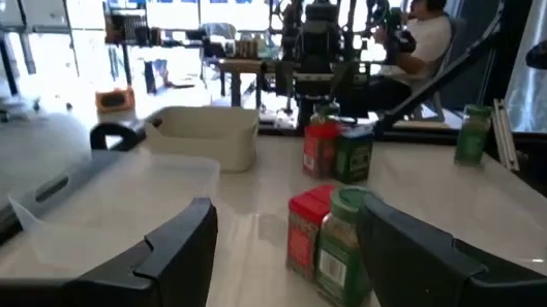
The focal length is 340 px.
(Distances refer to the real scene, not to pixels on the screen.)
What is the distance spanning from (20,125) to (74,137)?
76.1 cm

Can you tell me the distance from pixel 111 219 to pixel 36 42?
3831mm

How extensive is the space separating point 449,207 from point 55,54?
3973mm

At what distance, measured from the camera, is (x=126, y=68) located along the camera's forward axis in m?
3.153

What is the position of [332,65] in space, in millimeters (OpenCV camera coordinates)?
(96, -145, 559)

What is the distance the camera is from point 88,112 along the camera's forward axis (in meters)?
3.402

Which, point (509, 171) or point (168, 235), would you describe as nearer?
point (168, 235)

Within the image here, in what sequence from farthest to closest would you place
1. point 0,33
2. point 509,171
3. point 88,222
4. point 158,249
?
point 0,33
point 509,171
point 88,222
point 158,249

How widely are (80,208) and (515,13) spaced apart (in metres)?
0.796

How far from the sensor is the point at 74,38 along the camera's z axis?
330.2cm

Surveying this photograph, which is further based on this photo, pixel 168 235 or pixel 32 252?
pixel 32 252

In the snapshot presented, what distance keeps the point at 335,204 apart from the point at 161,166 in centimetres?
38.4

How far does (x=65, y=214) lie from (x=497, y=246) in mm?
551

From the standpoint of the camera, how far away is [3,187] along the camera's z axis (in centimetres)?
200.6

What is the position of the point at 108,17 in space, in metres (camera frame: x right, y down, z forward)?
(-1.520, -1.253, 2.979)

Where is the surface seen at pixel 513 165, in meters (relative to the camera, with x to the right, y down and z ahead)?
(0.433, 0.023, 0.626)

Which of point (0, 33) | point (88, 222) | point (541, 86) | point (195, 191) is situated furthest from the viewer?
point (0, 33)

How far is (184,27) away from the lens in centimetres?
334.1

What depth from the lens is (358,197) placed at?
0.975ft

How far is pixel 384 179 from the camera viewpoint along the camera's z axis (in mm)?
568

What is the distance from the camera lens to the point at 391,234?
83 mm

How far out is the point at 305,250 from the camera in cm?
33.4

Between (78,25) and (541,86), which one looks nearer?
(541,86)
